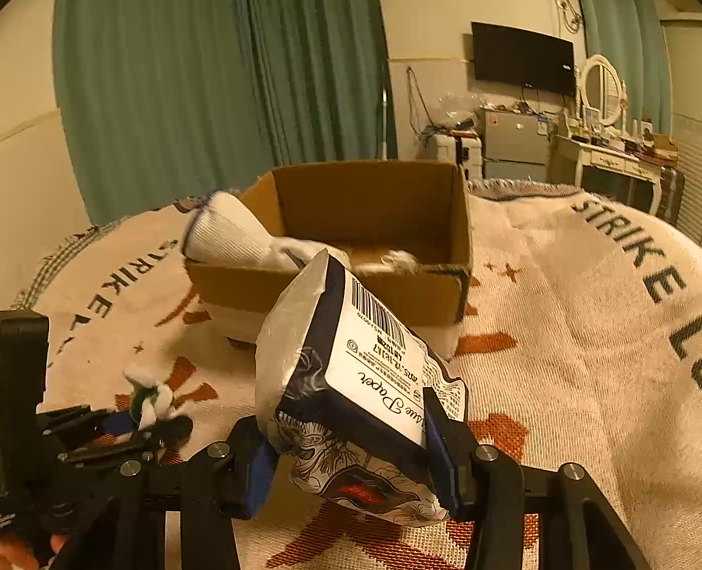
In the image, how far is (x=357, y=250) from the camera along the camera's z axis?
14.58 inches

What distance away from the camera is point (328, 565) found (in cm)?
11.8

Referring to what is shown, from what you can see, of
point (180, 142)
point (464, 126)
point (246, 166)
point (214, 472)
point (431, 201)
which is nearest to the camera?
point (214, 472)

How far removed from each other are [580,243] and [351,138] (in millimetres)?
1986

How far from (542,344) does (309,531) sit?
22.2cm

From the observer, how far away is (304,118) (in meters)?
1.948

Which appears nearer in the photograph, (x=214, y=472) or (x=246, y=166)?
(x=214, y=472)

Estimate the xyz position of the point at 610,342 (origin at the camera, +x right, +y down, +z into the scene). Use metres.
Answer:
(0.209, 0.040, 0.180)

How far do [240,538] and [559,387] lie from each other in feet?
0.792

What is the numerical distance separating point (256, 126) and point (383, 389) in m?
2.215

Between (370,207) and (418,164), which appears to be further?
(370,207)

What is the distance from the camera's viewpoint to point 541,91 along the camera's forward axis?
56.21 inches

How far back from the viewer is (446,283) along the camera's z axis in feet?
0.576

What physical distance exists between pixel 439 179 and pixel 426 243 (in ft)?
0.267

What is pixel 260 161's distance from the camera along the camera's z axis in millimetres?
1951

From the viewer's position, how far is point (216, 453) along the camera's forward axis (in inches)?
2.75

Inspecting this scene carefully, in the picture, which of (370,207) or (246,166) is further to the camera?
(246,166)

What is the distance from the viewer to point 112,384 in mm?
249

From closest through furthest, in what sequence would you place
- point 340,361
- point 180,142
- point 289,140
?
point 340,361
point 180,142
point 289,140

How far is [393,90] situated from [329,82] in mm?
440

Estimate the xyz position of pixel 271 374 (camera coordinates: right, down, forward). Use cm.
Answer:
(-2.3, 2.5, 8.5)

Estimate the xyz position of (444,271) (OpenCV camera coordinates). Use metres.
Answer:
(0.053, -0.008, 0.172)

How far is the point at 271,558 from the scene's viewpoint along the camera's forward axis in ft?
0.396
